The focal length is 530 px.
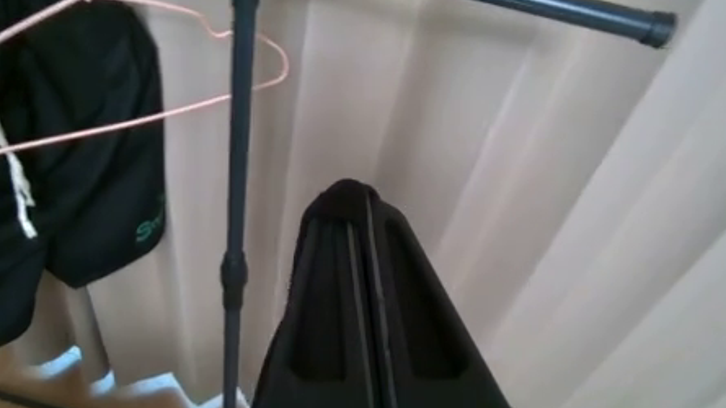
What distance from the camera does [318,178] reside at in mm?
765

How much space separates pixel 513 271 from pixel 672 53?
373 mm

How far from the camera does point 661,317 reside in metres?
0.834

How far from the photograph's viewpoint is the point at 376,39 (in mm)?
634

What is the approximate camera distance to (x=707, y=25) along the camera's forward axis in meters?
0.546

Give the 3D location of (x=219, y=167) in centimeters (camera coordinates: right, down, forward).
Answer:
(-22.7, -5.8, 82.6)

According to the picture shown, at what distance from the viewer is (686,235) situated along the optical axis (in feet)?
2.387

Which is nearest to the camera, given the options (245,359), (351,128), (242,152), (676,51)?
(242,152)

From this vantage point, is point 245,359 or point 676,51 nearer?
point 676,51

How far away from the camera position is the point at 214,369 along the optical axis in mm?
1204

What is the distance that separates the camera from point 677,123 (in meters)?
0.624

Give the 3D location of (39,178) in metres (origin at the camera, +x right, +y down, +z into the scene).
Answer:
(-0.394, -0.032, 0.615)

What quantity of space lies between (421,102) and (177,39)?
314 millimetres

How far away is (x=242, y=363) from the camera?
1.211 metres

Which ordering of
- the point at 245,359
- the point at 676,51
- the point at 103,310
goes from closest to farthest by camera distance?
the point at 676,51
the point at 103,310
the point at 245,359

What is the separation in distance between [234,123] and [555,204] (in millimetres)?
453

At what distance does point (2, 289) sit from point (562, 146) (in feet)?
2.524

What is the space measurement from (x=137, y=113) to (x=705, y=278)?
798 mm

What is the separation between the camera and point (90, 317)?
1.060 m

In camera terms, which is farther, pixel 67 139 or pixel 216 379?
pixel 216 379

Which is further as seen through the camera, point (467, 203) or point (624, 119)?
point (467, 203)

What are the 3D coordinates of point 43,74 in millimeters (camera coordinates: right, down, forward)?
(-347, -142, 554)

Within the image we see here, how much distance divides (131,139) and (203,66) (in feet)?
0.442
